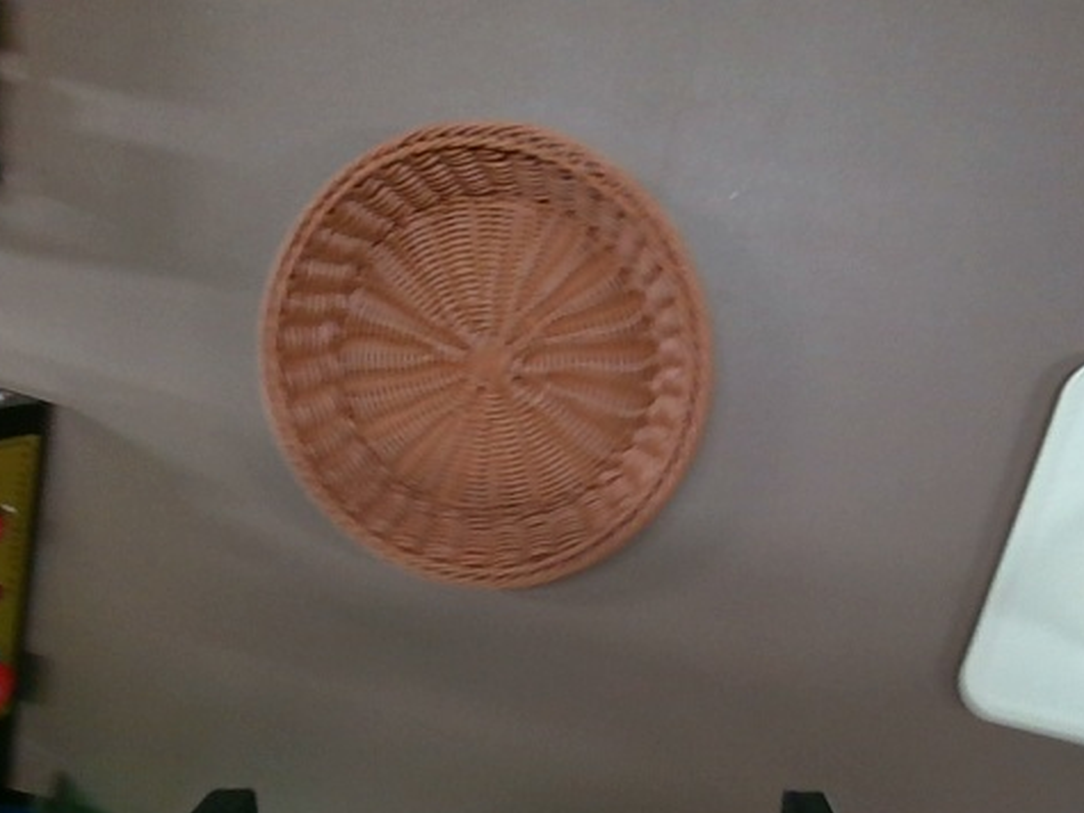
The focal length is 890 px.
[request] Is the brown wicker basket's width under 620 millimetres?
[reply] Yes.
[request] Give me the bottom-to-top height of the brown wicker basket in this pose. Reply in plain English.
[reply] Its top is 54 millimetres up.
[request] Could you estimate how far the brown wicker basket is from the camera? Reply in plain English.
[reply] Roughly 611 millimetres from the viewpoint.
